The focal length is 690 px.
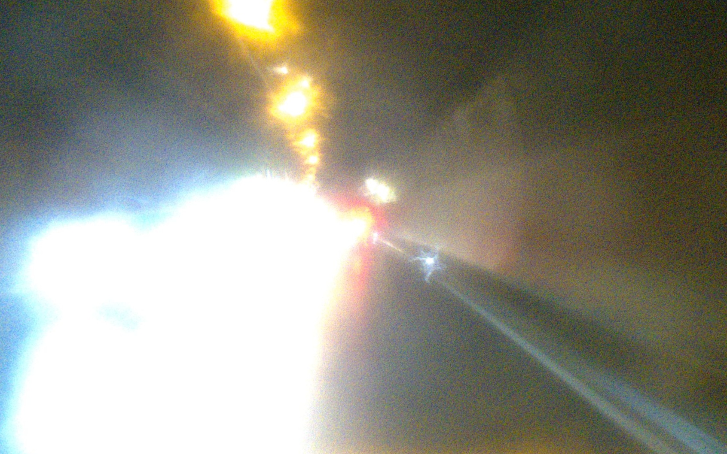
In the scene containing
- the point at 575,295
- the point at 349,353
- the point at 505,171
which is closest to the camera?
the point at 349,353

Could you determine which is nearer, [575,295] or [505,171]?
[575,295]

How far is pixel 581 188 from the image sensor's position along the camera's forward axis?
11.5 m

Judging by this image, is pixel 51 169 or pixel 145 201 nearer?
pixel 145 201

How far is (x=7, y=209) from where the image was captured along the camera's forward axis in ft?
45.0

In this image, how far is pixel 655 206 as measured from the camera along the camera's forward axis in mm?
8578

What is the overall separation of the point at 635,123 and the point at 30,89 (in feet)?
37.1

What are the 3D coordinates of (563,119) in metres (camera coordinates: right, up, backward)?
(3.56, 1.82, -12.21)

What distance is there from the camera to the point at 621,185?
9.69 meters

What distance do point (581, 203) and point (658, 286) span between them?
3480 mm

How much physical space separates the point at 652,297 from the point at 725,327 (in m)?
1.68

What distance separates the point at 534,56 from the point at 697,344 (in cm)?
698

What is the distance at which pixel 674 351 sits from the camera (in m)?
7.30

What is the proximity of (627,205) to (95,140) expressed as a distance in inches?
519

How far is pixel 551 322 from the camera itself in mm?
9085

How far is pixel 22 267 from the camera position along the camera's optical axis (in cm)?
1374

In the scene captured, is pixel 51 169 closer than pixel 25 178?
No

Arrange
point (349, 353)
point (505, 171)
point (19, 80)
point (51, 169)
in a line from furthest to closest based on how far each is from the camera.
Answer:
point (505, 171) > point (51, 169) > point (19, 80) > point (349, 353)

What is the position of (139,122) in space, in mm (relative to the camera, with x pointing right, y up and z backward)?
(-6736, 3011, -20934)

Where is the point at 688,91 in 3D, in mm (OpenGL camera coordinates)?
(3692, 1468, -7772)

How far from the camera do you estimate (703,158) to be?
752cm

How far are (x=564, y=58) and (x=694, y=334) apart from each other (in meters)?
5.32

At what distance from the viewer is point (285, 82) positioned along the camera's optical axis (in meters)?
18.0
